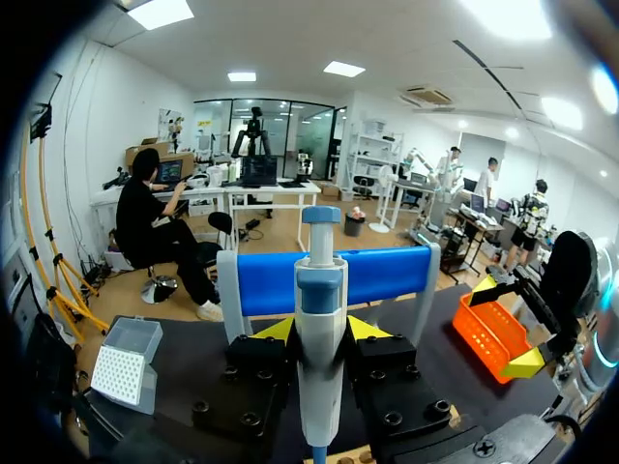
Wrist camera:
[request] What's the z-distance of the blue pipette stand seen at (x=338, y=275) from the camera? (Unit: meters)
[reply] 0.08 meters.
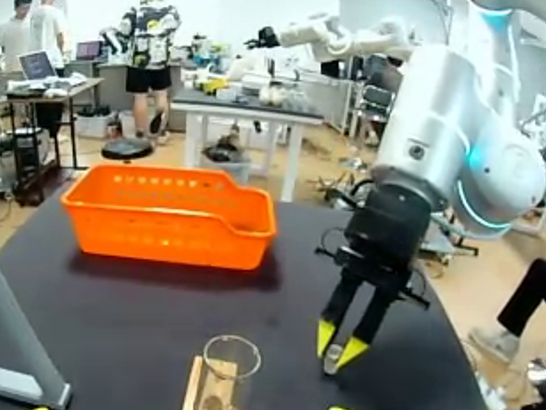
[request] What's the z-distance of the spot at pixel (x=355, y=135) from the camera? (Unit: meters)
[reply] 4.81 meters.
